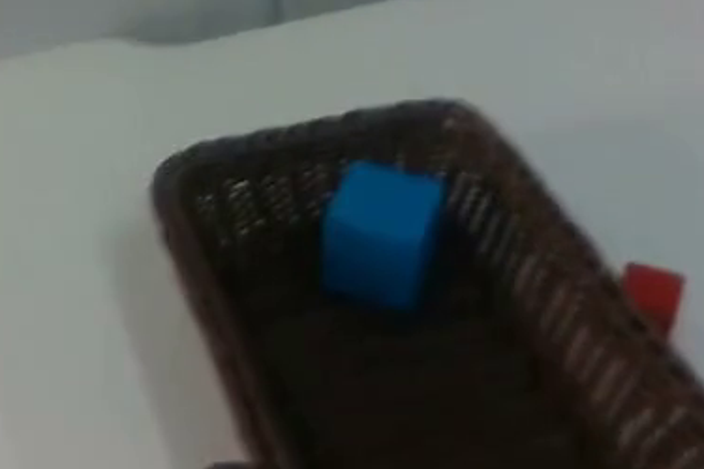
Suppose wrapping paper unrolled sideways across the frame reached the big blue block located at x=382, y=214 first and the small red block located at x=654, y=287 second. Which edge, left or right, did it start at? Format: JSON

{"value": "left"}

If a visual-servo error is the big blue block located at x=382, y=214's pixel position minus the small red block located at x=654, y=287's, does the x part of that error point left or right? Format: JSON

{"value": "left"}

Would swinging the camera right bring the brown wicker basket located at x=498, y=462 closer to the middle of the image? Format: JSON

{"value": "yes"}

If objects were handed over in order from the top of the image to the bottom, which of the small red block located at x=654, y=287 or the big blue block located at x=382, y=214 would be handed over first? Format: JSON

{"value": "the big blue block"}

